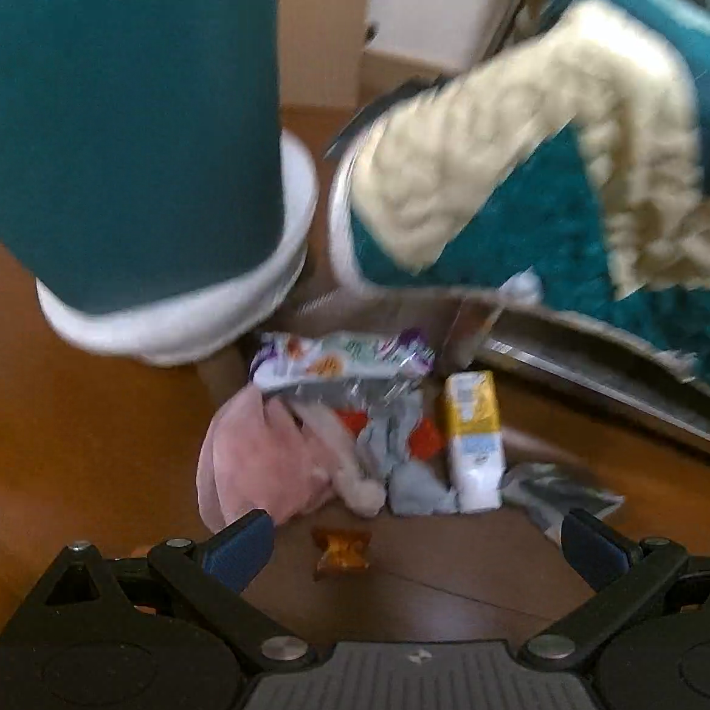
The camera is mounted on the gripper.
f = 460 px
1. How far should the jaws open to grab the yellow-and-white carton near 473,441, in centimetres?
Approx. 5.3 centimetres.
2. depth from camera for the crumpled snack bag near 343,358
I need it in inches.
Approx. 16.4 inches.
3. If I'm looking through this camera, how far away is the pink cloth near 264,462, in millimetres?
Approx. 356 millimetres.
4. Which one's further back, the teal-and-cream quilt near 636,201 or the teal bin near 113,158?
The teal-and-cream quilt.
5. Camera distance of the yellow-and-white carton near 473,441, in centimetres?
Approx. 42.6 centimetres.
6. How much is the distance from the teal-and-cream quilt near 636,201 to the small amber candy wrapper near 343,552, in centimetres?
Approx. 35.9 centimetres.
